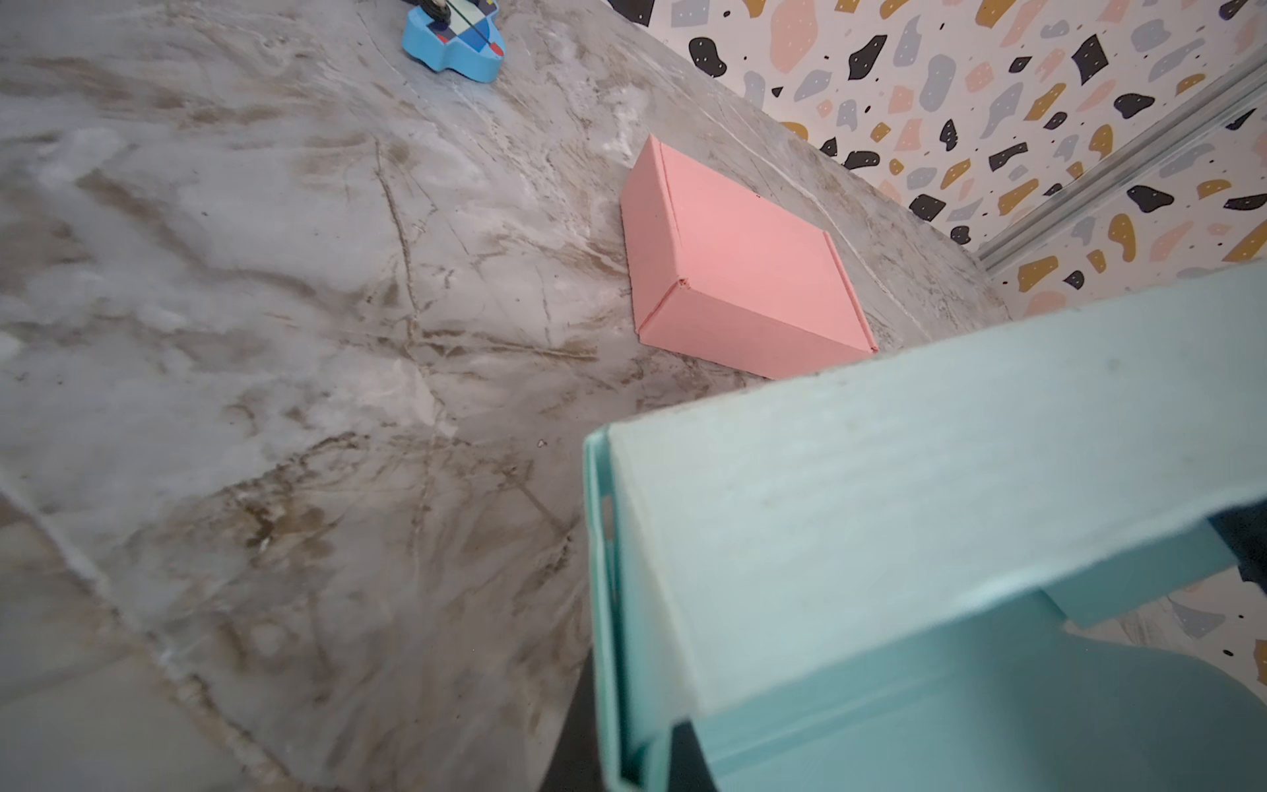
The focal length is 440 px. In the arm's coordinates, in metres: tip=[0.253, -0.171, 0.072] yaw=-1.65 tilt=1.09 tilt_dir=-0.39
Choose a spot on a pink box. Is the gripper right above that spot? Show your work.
Pink box: at (746, 298)
Going straight down, the gripper lands at: (517, 685)
Error right in the image ≈ 0.086 m
Error up in the image ≈ 0.160 m
Image right, in the arm's axes = (cos(yaw), sin(yaw)) = (cos(-1.65), sin(-1.65)) = (-0.079, -0.997)
Image up, in the arm's axes = (-sin(yaw), cos(yaw)) = (0.997, -0.079)
Move = error right × image right + error up × image up = 0.086 × (-0.079, -0.997) + 0.160 × (0.997, -0.079) = (0.153, -0.098) m
Target = tip + move = (0.253, -0.171) + (0.153, -0.098) = (0.406, -0.269) m
Distance to move = √(0.153² + (-0.098)²) = 0.182 m
Lined up (within 0.02 m)? 0.182 ≥ 0.02, so no
